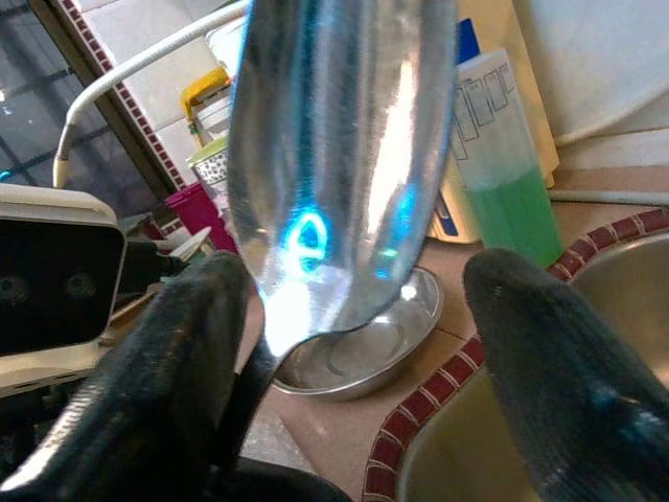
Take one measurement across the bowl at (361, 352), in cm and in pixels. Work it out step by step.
Real span ~ 13.5 cm
Endpoints: (299, 394), (443, 297)
Span in pixels = sqrt((443 - 299)**2 + (394 - 297)**2) = 174 px
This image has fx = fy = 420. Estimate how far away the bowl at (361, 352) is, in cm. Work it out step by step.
Depth = focal length * real span / span in pixels = 420 * 13.5 / 174 = 32.6 cm
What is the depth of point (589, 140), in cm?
42.6
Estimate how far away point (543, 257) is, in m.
0.34
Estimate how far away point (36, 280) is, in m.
0.12
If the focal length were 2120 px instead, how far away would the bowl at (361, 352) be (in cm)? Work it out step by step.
Depth = focal length * real span / span in pixels = 2120 * 13.5 / 174 = 164.5 cm
